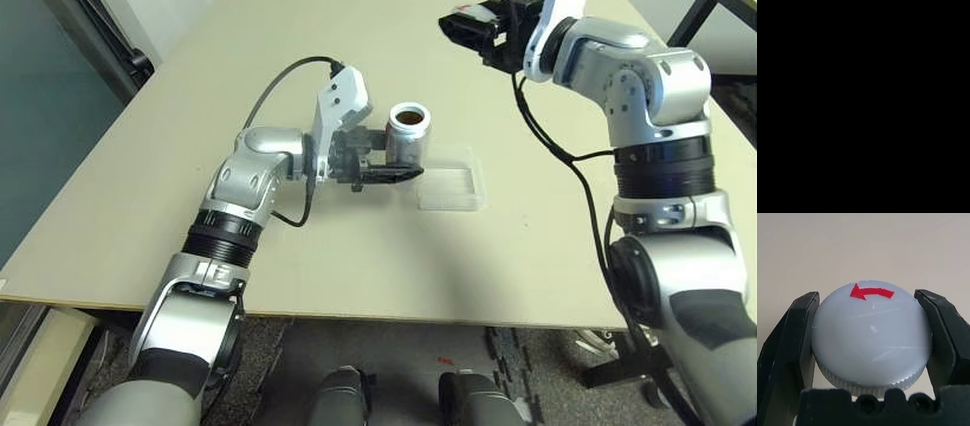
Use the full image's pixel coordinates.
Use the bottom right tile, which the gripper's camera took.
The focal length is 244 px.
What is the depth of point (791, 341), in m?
0.089
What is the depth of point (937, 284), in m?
0.456
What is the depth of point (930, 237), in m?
0.581
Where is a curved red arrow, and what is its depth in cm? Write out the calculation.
Position in the image: (872, 291)
Edge pixels: (851, 290), (891, 297)
Size in pixels = sqrt((891 - 851)^2 + (297 - 290)^2) = 41 px
Real size: about 1.9 cm
Distance = focal length * real size / size in pixels = 244 * 1.9 / 41 = 11.3 cm
